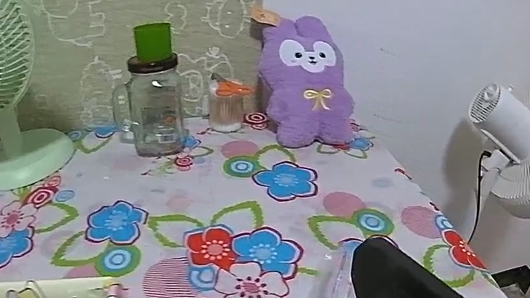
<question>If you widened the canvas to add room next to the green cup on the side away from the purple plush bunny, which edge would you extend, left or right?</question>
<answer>Left</answer>
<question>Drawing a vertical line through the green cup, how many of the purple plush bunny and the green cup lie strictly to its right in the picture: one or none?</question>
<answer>One</answer>
